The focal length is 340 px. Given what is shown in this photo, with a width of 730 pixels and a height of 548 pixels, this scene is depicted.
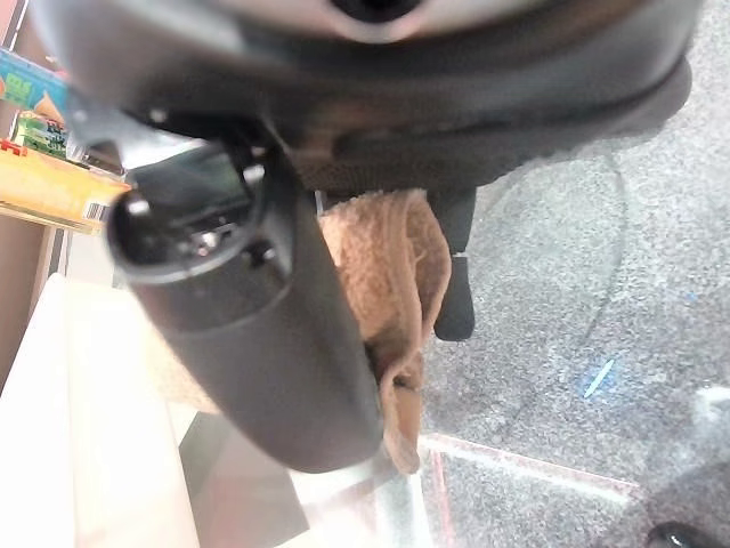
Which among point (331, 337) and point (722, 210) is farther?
point (722, 210)

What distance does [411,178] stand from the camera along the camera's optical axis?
0.07 m

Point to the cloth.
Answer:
(394, 285)

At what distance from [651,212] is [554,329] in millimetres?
175

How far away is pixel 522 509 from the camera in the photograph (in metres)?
0.42

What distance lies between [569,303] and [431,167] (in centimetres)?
44.7

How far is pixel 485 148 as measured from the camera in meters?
0.06

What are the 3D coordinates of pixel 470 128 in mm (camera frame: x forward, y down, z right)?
(57, -25, 18)

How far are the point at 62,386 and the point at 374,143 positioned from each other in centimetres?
29.3

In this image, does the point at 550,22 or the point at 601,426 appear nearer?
the point at 550,22

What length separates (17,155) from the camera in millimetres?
368

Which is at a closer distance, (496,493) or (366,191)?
(366,191)

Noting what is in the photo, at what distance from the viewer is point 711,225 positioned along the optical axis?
14.70 inches

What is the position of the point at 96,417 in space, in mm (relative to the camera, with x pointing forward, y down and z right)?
(237, 92, -183)

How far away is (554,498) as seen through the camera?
1.333 ft

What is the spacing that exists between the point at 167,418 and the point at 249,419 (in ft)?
0.80

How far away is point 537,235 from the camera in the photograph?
47.9 centimetres

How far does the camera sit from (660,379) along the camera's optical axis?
0.37 metres
